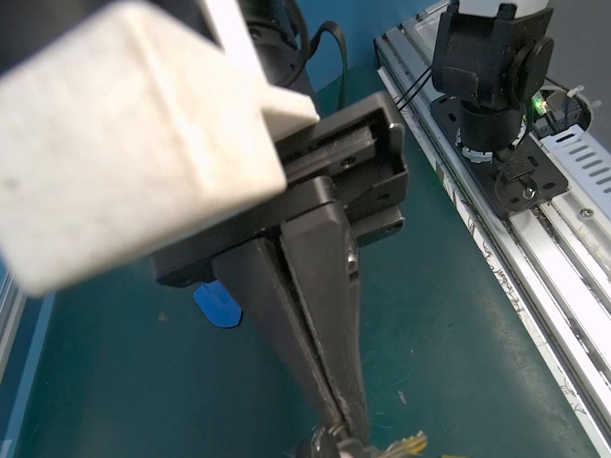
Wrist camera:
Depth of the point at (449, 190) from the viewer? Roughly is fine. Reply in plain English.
Looks like 38 cm.
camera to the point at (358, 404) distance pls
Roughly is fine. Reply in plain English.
Roughly 11 cm.
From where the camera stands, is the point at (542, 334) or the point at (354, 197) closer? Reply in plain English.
The point at (354, 197) is the nearer one.
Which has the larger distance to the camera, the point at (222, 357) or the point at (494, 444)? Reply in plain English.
The point at (222, 357) is more distant.
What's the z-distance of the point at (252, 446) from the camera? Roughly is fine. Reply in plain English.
31 cm or so.
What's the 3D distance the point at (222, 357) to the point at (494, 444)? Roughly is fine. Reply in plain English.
It comes to 30 cm.
